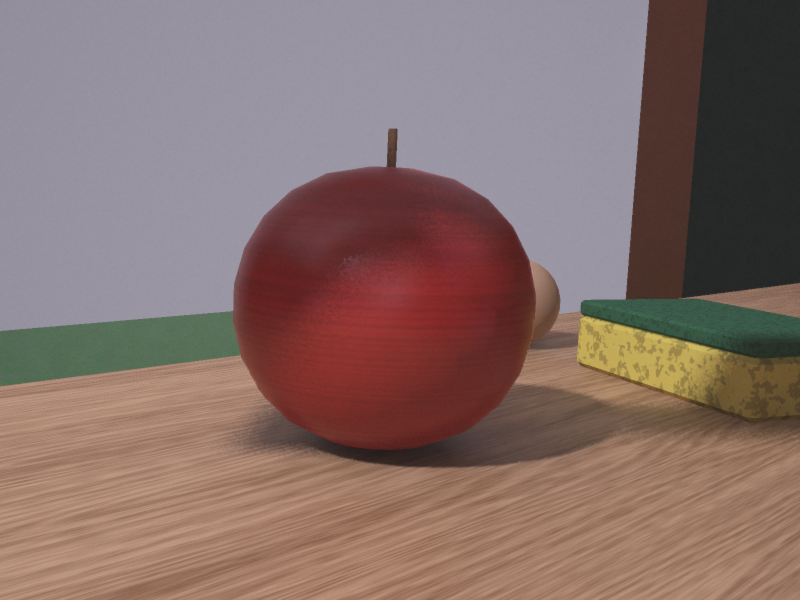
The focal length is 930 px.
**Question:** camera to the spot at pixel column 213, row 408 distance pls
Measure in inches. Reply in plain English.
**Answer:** About 11.2 inches from the camera.

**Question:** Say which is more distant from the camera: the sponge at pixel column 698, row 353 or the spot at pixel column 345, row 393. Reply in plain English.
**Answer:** The sponge at pixel column 698, row 353 is further away.

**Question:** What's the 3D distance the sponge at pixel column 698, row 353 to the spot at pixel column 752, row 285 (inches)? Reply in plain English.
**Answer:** Best guess: 75.1 inches.

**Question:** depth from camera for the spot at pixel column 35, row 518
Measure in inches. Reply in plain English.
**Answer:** The spot at pixel column 35, row 518 sits about 7.4 inches away.

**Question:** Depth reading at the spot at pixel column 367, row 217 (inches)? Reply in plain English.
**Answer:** About 8.6 inches.

